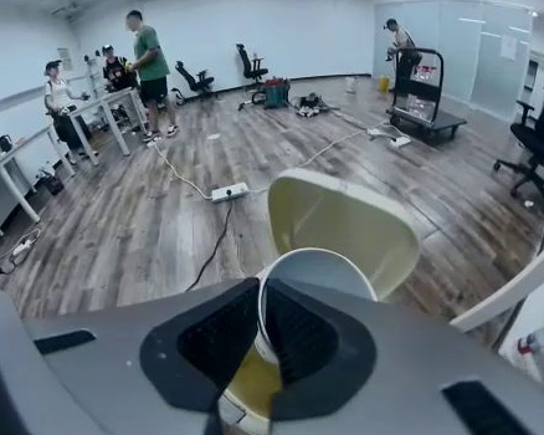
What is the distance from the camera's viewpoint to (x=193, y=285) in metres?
0.764

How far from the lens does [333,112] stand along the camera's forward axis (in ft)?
7.054

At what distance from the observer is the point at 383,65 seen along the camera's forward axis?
398.6 centimetres

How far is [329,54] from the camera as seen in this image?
152.68 inches

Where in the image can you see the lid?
(344, 226)

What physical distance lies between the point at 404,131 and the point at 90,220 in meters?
3.016

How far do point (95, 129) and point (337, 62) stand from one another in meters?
6.606

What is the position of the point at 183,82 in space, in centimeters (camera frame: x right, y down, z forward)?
(-210.4, -312.5, 337.6)

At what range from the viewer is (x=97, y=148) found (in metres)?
2.163

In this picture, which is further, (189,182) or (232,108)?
(232,108)

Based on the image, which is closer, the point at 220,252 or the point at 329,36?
the point at 220,252

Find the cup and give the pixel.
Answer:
(321,277)

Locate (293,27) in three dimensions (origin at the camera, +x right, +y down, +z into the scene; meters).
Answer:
(0.632, -4.669, 3.195)

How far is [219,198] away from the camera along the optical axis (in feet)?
3.637

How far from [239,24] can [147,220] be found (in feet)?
15.678

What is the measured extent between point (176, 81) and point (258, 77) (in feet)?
6.646

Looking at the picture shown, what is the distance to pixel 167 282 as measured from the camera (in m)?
0.770

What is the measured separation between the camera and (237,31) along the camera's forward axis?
295.2cm

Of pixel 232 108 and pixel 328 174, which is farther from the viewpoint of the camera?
pixel 232 108
